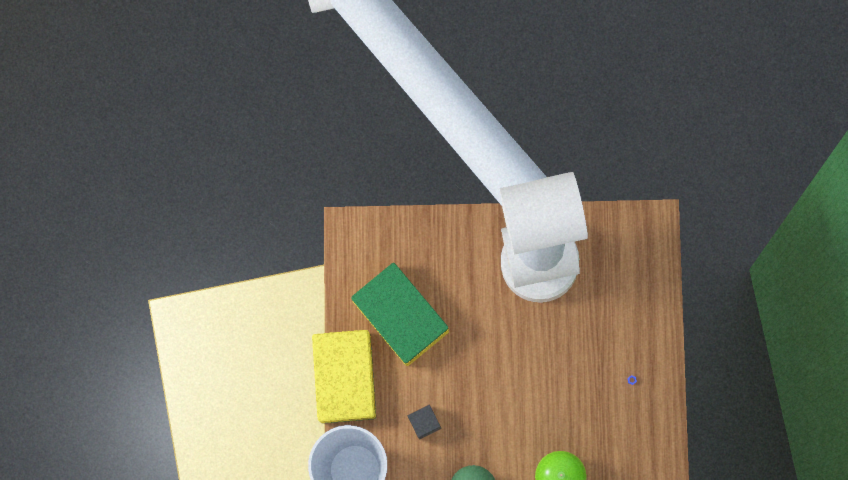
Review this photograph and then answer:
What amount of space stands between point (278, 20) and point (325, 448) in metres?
1.248

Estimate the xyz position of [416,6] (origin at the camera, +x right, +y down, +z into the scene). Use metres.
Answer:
(-0.013, -0.401, 3.317)

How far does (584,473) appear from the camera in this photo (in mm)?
2251

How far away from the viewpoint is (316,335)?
2304 millimetres

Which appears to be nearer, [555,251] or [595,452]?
[555,251]

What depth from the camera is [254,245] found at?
325.8 cm

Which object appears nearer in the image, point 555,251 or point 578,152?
point 555,251

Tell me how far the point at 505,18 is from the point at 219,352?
3.807 ft

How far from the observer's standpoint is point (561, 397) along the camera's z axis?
2.307 meters

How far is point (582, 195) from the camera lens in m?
3.244

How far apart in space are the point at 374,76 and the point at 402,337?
3.544 ft

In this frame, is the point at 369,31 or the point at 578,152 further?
the point at 578,152

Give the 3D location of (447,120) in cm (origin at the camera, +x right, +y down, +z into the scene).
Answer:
(2.5, -12.7, 204.6)

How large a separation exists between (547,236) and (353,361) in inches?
16.59

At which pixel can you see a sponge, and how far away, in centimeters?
(400,314), 230.0 centimeters

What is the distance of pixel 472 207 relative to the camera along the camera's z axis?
235.3 cm

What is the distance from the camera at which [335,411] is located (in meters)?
2.287

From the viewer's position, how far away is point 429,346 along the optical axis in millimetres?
2309
